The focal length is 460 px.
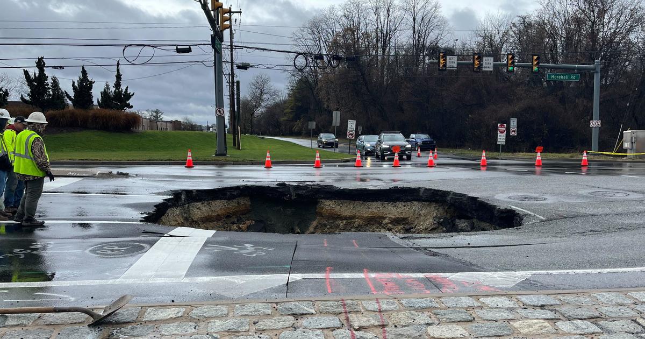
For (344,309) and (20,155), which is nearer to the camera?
(344,309)

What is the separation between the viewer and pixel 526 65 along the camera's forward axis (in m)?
28.6

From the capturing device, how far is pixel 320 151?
120 ft

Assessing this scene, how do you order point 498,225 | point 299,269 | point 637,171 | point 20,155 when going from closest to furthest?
point 299,269 → point 20,155 → point 498,225 → point 637,171

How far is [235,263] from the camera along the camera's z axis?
522 centimetres

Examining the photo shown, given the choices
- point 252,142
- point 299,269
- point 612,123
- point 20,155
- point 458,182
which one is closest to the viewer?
point 299,269

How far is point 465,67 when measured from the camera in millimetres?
50625

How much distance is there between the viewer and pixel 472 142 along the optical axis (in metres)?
47.2

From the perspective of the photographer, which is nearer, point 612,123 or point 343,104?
point 612,123

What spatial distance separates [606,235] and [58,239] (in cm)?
795

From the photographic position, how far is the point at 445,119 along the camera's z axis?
5497 cm

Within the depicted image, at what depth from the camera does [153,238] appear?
655cm

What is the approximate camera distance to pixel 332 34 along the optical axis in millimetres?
70375

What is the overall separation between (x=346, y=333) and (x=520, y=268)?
272 centimetres

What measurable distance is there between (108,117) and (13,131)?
38.0 meters

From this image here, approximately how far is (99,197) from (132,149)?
97.8 ft

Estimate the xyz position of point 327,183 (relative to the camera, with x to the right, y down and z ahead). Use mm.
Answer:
(144, 402, 13008)

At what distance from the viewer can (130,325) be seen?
11.6ft

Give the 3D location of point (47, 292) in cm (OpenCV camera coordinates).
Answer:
(-257, 115, 430)

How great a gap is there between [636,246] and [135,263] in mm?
6424

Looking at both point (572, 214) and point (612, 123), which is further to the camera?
point (612, 123)

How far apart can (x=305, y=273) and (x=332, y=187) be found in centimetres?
714

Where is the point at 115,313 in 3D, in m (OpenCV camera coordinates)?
(-1.66, 1.16, 3.71)
